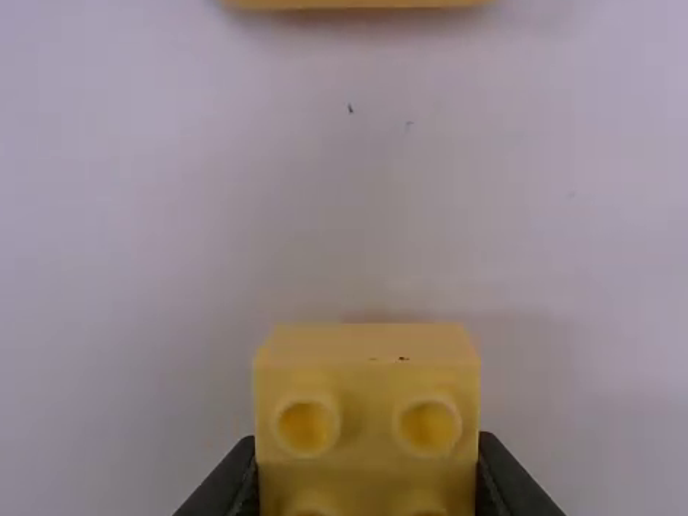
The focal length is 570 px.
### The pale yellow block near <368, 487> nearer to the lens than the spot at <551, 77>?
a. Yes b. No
a

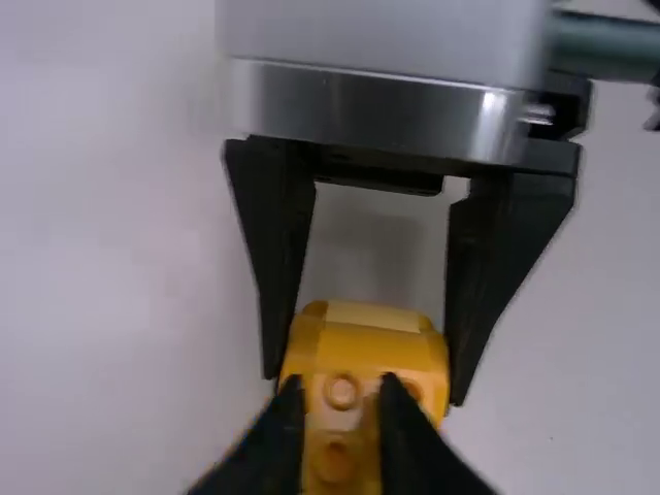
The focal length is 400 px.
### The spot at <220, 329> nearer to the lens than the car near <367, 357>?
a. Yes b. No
b

